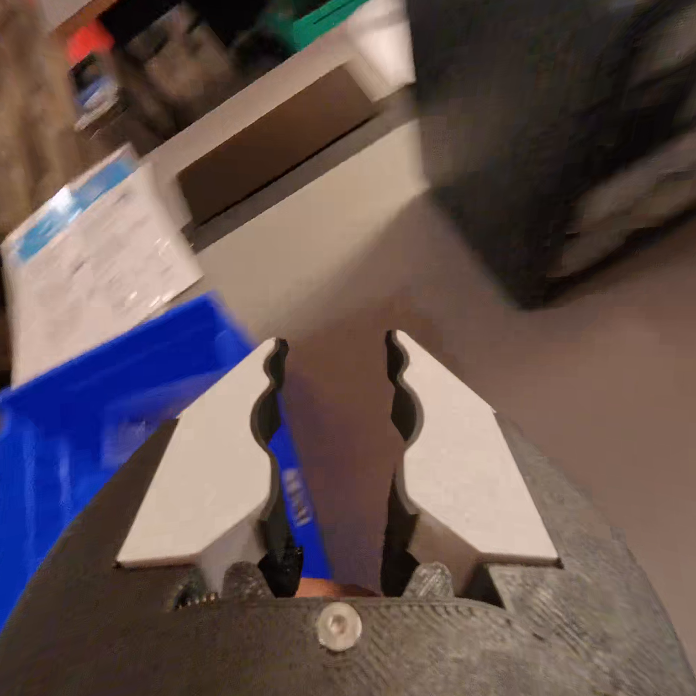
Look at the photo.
1. What's the depth of the point at column 58, row 95 in this frame?
240.4 cm
2. Checking: how far is the point at column 183, row 69 from my camera right now?
211.3 cm
3. What's the camera's distance to the point at column 493, row 92?
19.1 cm
